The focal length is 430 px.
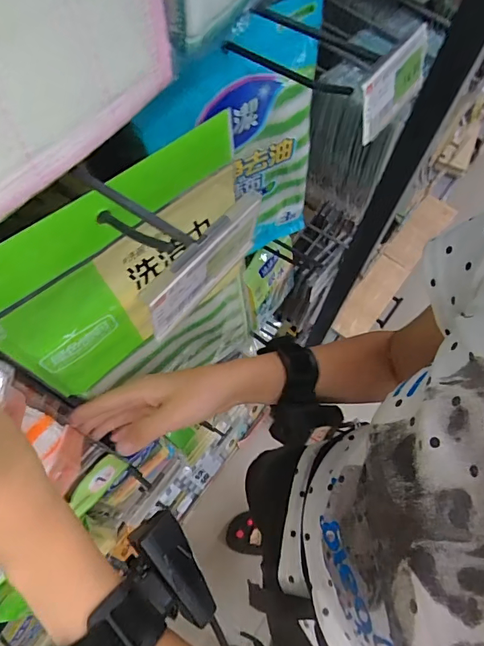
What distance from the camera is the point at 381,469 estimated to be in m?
0.280

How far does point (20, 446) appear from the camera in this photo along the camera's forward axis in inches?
10.41

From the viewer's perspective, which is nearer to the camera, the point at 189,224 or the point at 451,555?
the point at 451,555

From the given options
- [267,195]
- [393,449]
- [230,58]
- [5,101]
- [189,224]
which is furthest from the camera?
[267,195]

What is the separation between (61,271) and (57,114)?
0.095 m

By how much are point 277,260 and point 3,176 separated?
19.46 inches

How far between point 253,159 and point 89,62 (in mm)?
275

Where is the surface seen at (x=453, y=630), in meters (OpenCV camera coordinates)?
(0.101, 0.147, 0.206)

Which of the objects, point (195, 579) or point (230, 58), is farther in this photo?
point (230, 58)

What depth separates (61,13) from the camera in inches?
6.92

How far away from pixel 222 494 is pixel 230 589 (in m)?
0.249

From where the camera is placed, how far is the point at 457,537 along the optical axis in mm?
219

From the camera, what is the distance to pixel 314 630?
0.388m

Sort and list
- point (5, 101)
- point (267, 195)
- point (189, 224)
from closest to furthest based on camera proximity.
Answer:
point (5, 101) → point (189, 224) → point (267, 195)

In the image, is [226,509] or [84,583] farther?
[226,509]

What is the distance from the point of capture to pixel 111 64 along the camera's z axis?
0.206m

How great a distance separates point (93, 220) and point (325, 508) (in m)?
0.293

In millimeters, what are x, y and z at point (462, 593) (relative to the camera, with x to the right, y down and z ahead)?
(106, 130, 208)

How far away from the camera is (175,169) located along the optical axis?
27.1 cm

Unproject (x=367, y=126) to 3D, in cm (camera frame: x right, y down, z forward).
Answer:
(8.2, -12.9, 28.3)

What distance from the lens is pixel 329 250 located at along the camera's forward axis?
2.559 ft

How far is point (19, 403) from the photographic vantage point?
1.030 feet

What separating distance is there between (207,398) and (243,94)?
27.1cm
